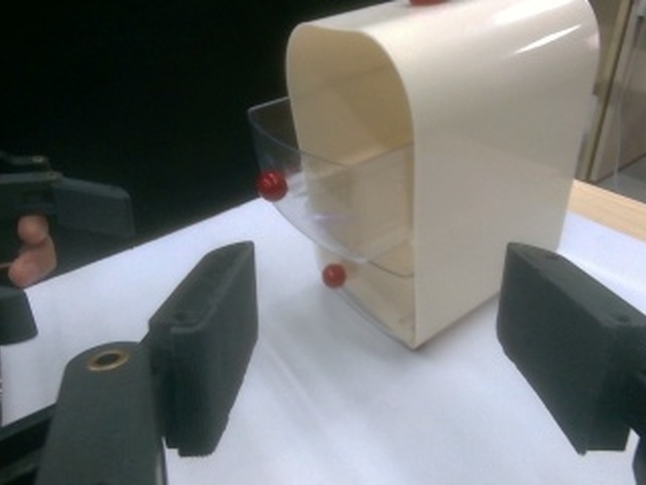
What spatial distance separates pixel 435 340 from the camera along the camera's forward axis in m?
0.32

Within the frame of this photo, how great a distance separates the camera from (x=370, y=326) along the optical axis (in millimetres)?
340

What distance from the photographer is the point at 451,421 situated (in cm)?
26.8

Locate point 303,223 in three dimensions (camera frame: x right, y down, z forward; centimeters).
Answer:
(-1.1, -1.1, 25.2)

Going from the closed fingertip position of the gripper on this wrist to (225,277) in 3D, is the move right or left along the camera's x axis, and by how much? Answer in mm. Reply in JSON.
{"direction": "left", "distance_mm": 32}

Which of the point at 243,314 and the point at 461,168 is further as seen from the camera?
the point at 461,168

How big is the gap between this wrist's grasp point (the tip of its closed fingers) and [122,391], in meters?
0.07

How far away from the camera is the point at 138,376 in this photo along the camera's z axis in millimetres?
63

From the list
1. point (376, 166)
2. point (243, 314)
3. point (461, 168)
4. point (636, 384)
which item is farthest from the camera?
point (461, 168)

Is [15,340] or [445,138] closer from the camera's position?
[15,340]

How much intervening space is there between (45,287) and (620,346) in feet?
1.59

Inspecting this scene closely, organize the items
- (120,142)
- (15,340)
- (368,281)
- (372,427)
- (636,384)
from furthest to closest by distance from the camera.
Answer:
(120,142), (368,281), (372,427), (15,340), (636,384)

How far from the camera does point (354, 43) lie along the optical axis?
294 mm

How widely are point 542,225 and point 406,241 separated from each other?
5.24 inches

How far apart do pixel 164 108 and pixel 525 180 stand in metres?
0.69

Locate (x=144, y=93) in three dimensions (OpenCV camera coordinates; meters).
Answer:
(-0.308, -0.257, 0.768)

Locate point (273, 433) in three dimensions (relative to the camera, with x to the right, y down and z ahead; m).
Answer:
(-0.031, 0.120, 0.278)

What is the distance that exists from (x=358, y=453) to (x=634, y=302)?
0.24 m

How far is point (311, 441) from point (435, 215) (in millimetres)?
156

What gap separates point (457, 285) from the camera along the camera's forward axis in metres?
0.29

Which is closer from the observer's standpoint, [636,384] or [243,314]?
[636,384]

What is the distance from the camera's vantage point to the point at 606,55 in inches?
57.46

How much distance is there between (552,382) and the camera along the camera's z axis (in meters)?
0.08

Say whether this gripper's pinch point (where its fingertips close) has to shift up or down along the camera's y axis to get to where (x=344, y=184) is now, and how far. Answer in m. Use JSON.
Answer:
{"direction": "up", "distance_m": 0.034}

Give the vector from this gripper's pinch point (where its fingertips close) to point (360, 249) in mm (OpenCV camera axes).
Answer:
(7, -3, 124)

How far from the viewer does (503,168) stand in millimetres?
257

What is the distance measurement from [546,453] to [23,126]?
82.8cm
